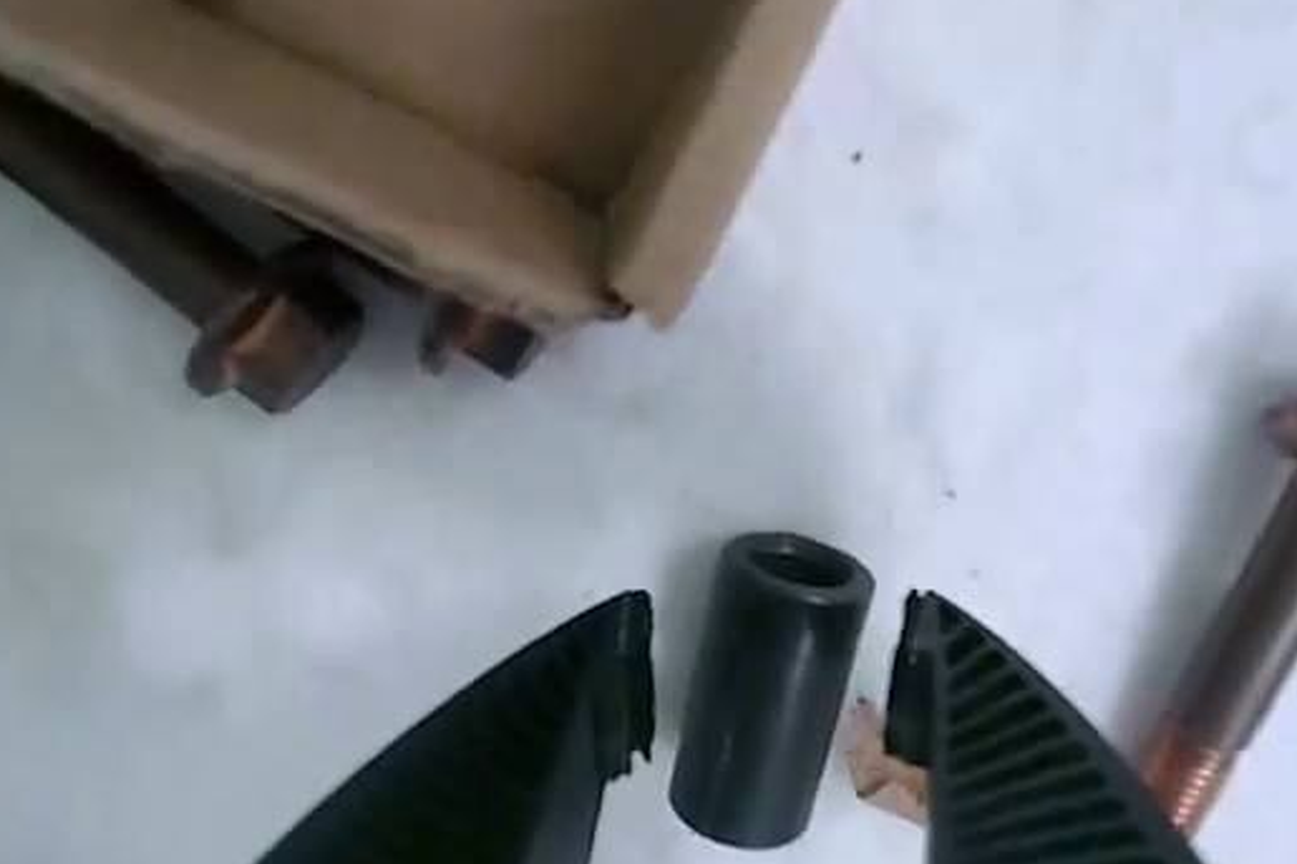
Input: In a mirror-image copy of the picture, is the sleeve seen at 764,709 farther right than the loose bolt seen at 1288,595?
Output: yes
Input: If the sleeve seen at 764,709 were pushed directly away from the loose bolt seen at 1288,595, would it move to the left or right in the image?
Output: left
